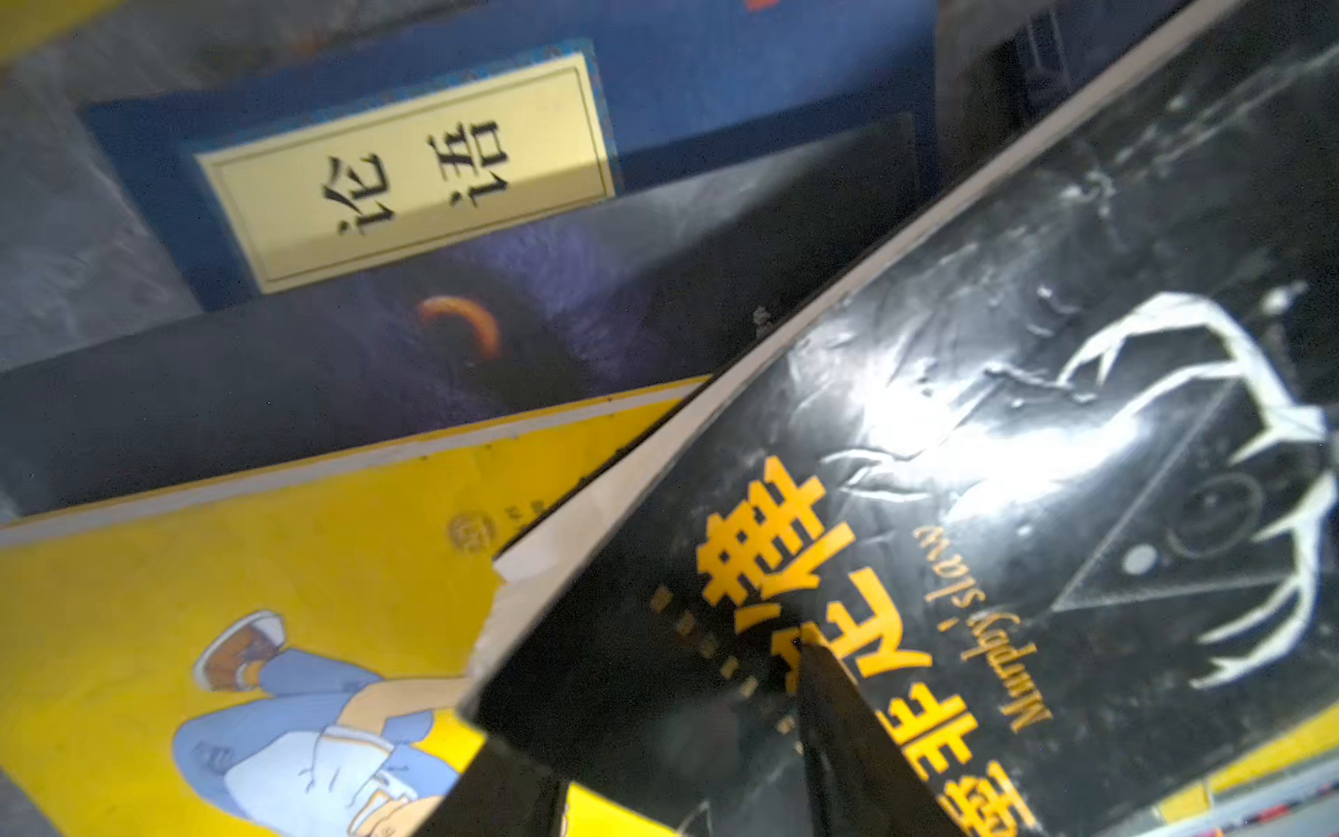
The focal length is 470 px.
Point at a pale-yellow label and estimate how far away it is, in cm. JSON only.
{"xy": [341, 196], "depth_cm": 12.0}
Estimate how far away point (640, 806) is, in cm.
8.9
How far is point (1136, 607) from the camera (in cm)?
9.3
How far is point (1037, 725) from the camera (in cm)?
10.0
